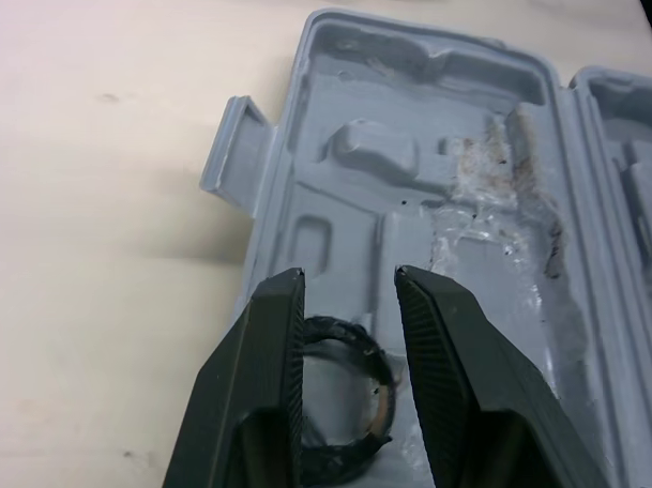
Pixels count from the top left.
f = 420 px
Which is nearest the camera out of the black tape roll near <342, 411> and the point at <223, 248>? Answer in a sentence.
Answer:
When the black tape roll near <342, 411> and the point at <223, 248> are compared by distance to the camera, the closer is the black tape roll near <342, 411>.
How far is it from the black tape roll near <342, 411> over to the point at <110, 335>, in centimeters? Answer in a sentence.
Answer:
distance from the black tape roll near <342, 411> to the point at <110, 335> is roughly 8 cm
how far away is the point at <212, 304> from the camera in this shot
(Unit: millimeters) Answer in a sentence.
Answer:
The point at <212, 304> has a depth from the camera of 145 mm.
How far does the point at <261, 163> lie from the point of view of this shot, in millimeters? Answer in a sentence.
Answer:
The point at <261, 163> appears at a camera distance of 147 mm.
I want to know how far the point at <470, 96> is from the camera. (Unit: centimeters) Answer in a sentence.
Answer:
The point at <470, 96> sits 20 cm from the camera.
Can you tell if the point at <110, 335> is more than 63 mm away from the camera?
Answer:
yes
